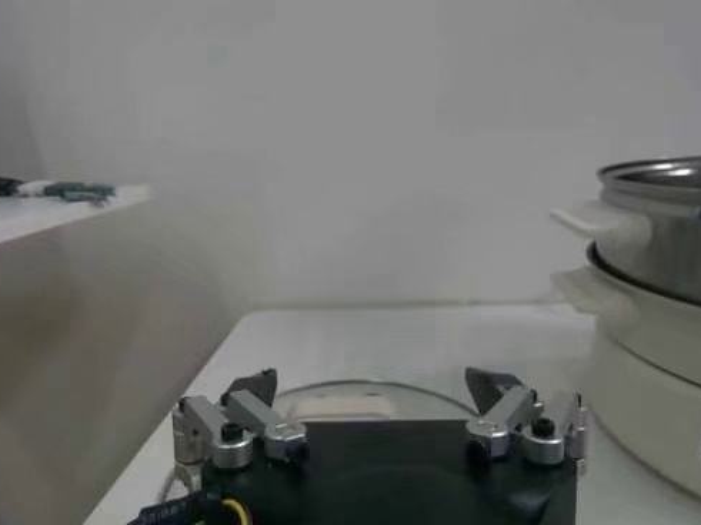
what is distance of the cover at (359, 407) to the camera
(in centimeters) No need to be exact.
35cm
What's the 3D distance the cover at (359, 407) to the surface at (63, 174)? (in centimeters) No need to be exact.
62cm
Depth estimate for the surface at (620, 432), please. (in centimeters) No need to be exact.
37cm
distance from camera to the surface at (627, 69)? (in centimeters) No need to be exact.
60cm
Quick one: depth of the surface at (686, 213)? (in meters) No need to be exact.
0.29m
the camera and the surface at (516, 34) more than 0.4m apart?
Yes
